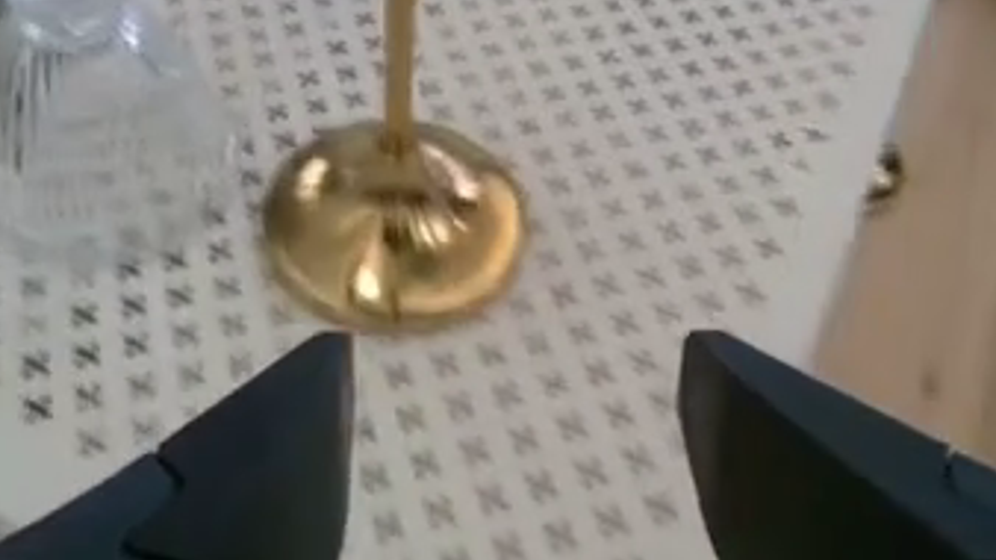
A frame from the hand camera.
With respect to the gripper tips, the lateral displacement of the gold holder at 393,219 is 2.1cm left.
